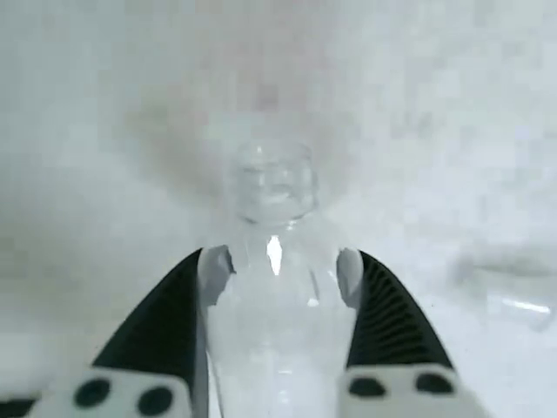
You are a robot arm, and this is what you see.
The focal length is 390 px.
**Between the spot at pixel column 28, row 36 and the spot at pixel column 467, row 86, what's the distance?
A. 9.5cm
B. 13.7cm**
B

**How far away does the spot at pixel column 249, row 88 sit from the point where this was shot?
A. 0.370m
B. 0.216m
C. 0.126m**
C

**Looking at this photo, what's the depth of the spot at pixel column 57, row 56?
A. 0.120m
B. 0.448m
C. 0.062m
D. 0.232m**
A

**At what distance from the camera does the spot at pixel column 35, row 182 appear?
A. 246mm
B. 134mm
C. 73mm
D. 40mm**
B

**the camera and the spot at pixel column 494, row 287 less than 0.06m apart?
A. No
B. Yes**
A

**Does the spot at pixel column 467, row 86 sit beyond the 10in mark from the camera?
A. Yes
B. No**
B

